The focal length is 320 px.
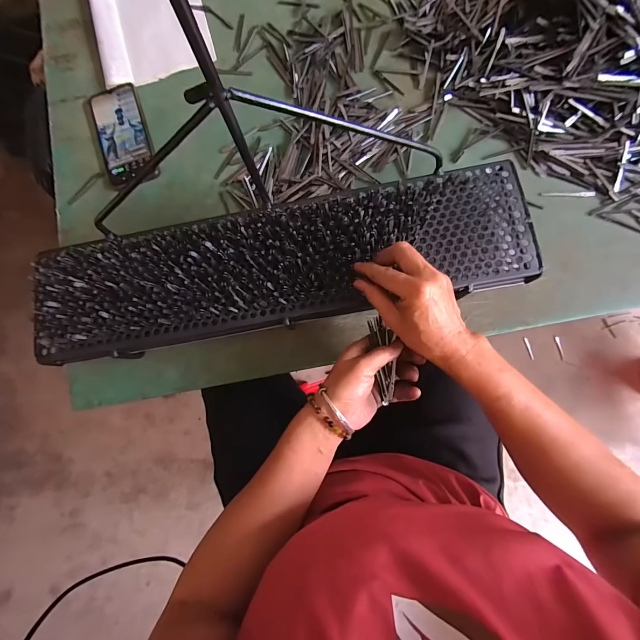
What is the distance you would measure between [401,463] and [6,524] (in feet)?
4.54

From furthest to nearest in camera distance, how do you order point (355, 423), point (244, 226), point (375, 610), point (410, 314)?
point (244, 226) > point (355, 423) > point (410, 314) > point (375, 610)

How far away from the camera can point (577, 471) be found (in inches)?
10.84

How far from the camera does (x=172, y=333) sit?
39.0 centimetres

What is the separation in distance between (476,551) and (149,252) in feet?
1.39

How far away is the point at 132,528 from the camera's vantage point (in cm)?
104.3

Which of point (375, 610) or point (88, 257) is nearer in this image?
point (375, 610)

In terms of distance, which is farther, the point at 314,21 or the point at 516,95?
the point at 314,21

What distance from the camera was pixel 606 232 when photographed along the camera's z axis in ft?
1.39

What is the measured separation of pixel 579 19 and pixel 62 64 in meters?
0.75

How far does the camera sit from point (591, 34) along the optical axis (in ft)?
1.33

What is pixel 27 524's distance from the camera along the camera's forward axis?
3.334 feet

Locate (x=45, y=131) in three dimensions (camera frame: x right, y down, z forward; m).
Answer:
(-0.429, -0.294, 0.504)

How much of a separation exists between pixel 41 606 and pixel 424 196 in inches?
65.22

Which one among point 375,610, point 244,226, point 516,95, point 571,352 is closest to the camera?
point 375,610

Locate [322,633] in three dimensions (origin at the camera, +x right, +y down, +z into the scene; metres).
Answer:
(0.002, 0.183, 0.188)

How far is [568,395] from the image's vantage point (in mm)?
991

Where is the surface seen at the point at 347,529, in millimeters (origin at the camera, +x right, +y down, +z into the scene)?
(21, 164, 254)

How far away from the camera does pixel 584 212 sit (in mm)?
434

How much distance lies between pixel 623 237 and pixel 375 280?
1.191 feet

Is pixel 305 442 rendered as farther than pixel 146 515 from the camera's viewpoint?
No

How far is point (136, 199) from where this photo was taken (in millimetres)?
479

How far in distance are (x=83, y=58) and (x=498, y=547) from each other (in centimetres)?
83.0
